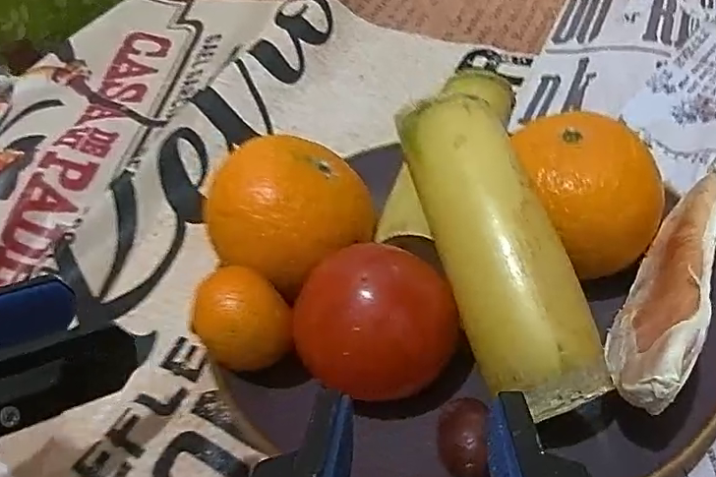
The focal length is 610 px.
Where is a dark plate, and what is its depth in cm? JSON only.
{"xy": [713, 381], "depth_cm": 16.9}
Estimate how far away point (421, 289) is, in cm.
17.5
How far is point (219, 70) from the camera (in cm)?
32.9
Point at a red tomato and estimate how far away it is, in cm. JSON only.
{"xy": [376, 322], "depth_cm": 17.0}
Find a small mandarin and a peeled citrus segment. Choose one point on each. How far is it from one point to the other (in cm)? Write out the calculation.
Small mandarin: at (241, 319), depth ~ 17.5 cm
Peeled citrus segment: at (669, 297), depth ~ 16.8 cm
Gap across the image ~ 12.6 cm
Depth gap = 17.5 - 16.8 = 0.7 cm
Total distance = sqrt(gap across the image**2 + depth gap**2) = sqrt(12.6**2 + 0.7**2) = 12.6 cm
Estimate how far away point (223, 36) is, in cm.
38.5
